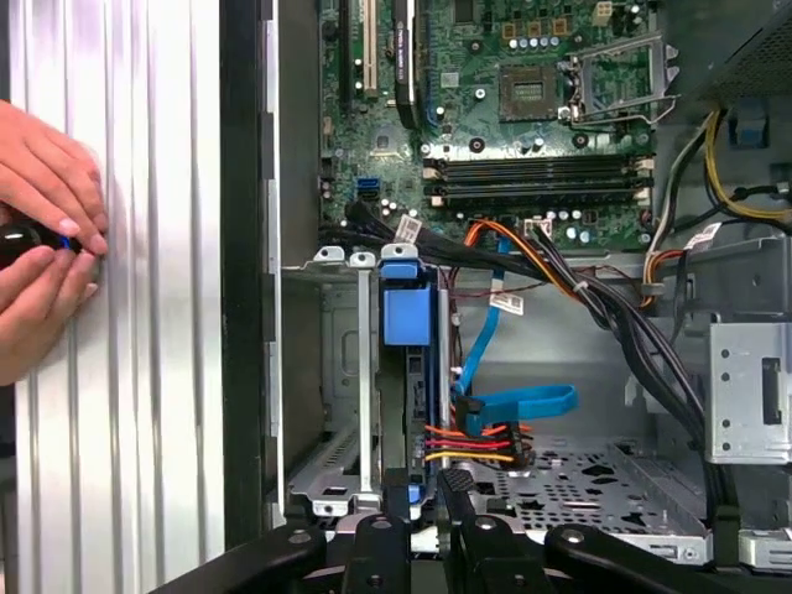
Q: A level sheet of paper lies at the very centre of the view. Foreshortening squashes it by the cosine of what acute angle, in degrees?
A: roughly 7°
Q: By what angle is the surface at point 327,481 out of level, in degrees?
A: roughly 87°
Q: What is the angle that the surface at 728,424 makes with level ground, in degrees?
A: roughly 1°
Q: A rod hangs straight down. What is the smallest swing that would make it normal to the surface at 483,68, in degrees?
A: roughly 1°
